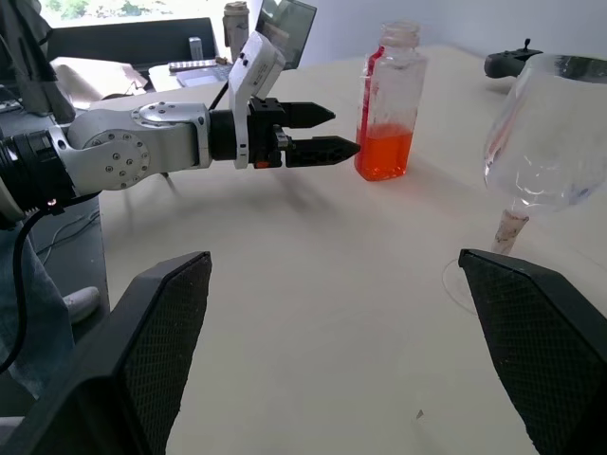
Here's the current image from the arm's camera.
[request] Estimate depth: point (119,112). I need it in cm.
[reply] About 32.4 cm
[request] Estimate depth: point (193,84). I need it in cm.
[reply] About 101.5 cm
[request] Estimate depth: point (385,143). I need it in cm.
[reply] About 39.8 cm
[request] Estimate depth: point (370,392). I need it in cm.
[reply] About 23.7 cm
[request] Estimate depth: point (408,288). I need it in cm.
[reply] About 30.3 cm
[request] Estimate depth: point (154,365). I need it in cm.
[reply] About 6.6 cm
